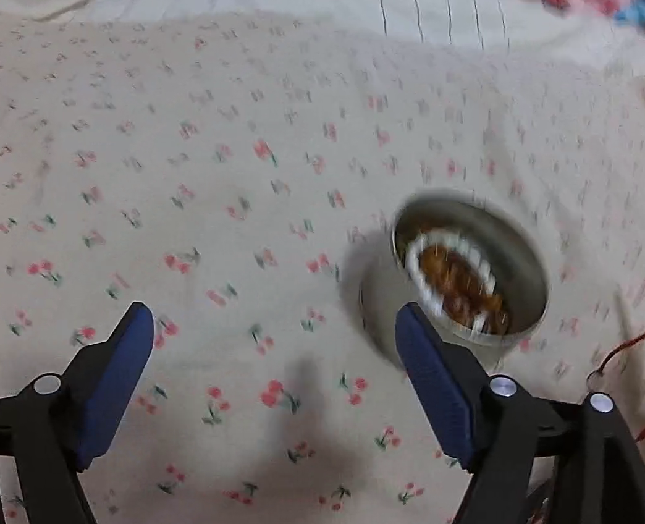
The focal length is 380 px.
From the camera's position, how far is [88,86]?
26.0 cm

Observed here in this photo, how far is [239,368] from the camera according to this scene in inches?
6.72

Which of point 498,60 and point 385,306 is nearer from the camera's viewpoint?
point 385,306

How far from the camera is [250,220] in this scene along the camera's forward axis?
0.701ft

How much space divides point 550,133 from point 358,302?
31.6 centimetres

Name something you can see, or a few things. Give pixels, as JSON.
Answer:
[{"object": "white beaded bracelet", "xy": [450, 282]}]

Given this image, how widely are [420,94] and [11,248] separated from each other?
361 millimetres

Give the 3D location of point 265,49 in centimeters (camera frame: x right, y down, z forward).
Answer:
(-5.3, -21.2, 33.7)

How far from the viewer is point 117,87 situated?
0.264 m

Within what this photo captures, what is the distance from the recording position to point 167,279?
0.185 meters

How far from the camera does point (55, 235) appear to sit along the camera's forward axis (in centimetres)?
17.6

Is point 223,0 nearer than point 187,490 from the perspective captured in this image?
No

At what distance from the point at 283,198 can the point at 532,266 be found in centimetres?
15.7

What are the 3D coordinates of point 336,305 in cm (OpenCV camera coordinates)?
(0.8, 2.3, 20.2)

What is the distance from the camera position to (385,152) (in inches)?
11.22

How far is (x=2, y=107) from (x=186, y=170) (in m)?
0.203

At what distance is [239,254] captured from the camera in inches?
7.97

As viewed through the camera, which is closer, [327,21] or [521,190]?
[521,190]
